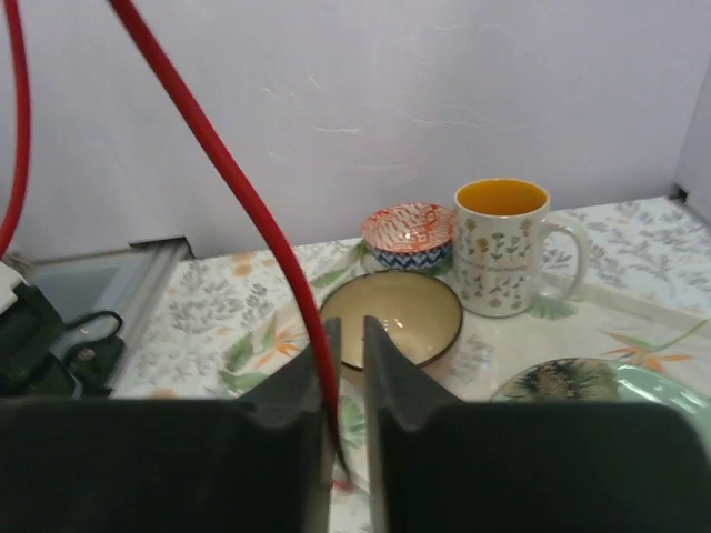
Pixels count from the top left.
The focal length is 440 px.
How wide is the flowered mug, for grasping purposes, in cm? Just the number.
12.0

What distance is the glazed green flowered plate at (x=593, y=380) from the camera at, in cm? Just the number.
35.9

